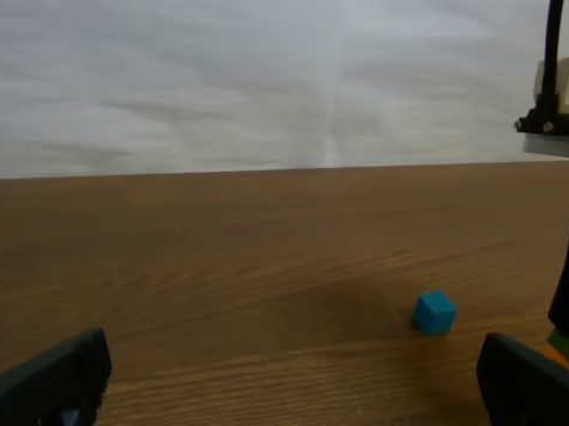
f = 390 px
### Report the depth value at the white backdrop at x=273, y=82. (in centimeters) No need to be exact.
59

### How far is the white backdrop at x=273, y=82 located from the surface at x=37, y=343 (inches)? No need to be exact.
18

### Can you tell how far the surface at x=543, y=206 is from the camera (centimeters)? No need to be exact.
60

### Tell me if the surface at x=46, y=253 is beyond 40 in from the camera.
No

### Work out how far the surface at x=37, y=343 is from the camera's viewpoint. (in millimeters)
308

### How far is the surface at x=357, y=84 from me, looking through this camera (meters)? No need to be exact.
0.62

